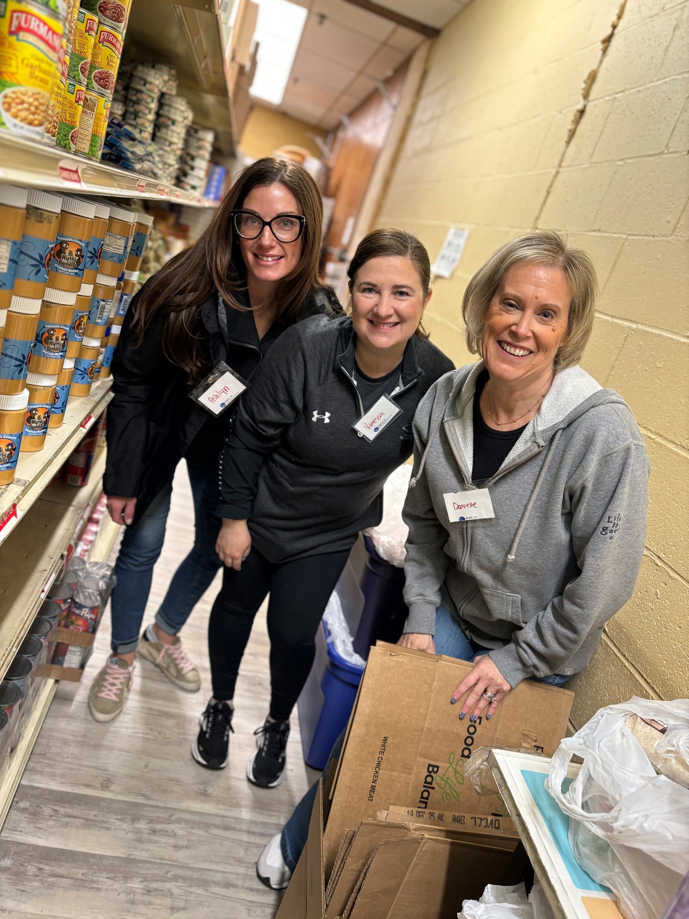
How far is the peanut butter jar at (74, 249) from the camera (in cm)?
128.3
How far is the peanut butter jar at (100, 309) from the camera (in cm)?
169.0
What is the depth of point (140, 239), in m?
2.002
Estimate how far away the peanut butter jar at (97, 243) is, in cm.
150.2
